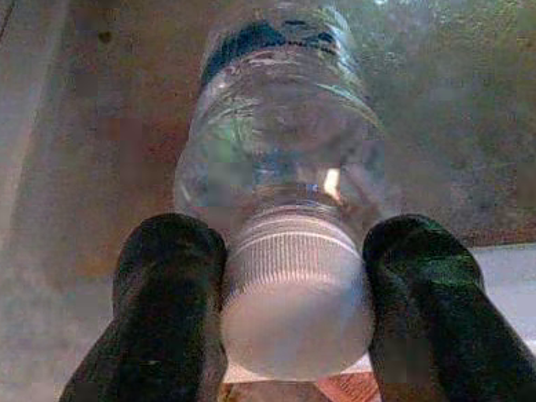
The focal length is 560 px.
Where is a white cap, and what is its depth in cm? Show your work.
Location: (296, 311)
Opposite edges: (297, 207), (297, 379)
Apparent span = 379 - 207 = 172 px
Real span ≈ 3.0 cm
Distance from the camera = focal length × real span / apparent span = 560 × 3.0 / 172 = 9.8 cm
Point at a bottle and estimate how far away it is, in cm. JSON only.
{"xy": [281, 163], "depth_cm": 12.5}
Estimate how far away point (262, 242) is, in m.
0.094
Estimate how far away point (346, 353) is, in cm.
9.3
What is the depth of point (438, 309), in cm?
7.1
